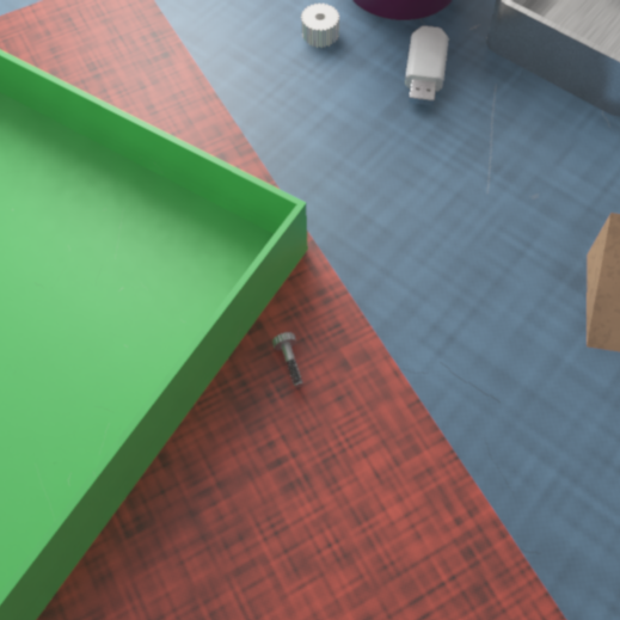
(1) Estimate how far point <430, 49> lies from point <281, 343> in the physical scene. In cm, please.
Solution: Approximately 17.7 cm.
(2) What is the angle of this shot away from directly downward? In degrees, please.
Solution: Approximately 28 degrees.
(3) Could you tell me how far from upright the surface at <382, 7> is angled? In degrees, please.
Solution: Approximately 12 degrees.
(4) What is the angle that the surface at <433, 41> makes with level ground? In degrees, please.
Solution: Approximately 0 degrees.
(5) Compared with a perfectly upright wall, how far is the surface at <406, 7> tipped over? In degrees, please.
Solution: Approximately 12 degrees.
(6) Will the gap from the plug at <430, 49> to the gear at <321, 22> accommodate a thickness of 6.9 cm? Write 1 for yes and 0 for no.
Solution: 0
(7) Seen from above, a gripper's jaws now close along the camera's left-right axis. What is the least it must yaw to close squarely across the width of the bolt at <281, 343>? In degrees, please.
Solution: Approximately 15 degrees.
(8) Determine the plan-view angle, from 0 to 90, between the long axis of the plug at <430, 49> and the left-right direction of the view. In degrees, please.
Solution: Approximately 80 degrees.
